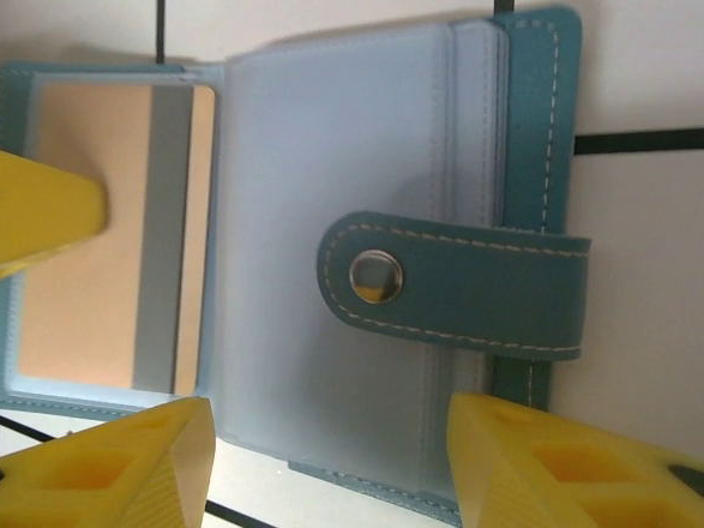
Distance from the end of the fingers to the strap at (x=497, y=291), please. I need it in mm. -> About 41 mm
